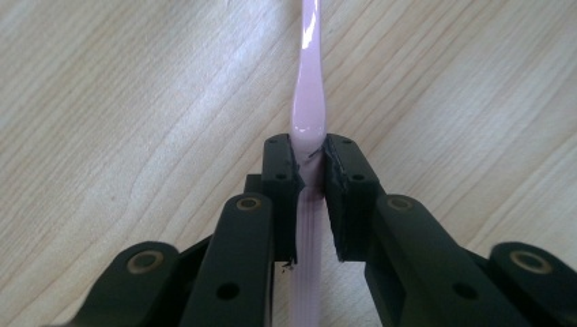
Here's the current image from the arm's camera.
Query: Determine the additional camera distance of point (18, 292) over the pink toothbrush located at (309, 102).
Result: Around 0.036 m
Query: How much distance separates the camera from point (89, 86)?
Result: Around 0.124 m
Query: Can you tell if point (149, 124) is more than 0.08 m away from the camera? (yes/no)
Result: Yes
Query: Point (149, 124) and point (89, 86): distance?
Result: Around 0.029 m
